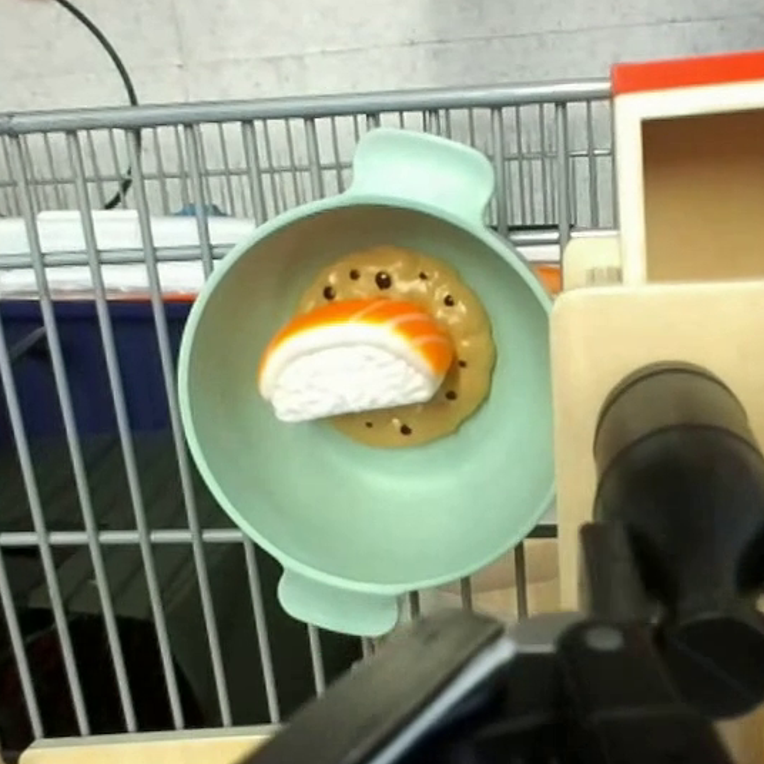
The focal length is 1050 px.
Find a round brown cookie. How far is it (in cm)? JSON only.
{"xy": [401, 274], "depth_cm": 32.6}
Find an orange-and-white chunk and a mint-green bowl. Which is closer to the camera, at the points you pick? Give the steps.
Orange-and-white chunk: pixel (364, 352), depth ≈ 30.4 cm
Mint-green bowl: pixel (382, 523), depth ≈ 34.4 cm
Compare the depths: 30.4 < 34.4
Closer to the camera: orange-and-white chunk
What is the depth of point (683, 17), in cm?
96.4
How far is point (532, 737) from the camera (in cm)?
11.8
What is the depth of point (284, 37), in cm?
100.0
